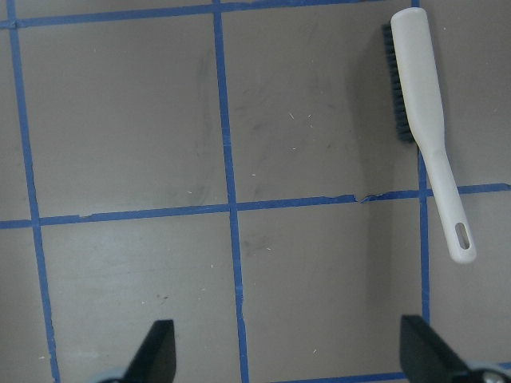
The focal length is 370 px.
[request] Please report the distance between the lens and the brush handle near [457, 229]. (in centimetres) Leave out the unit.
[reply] 38.6
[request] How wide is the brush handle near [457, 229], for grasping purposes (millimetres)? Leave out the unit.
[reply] 23
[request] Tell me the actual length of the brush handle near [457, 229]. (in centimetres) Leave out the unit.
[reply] 12.0
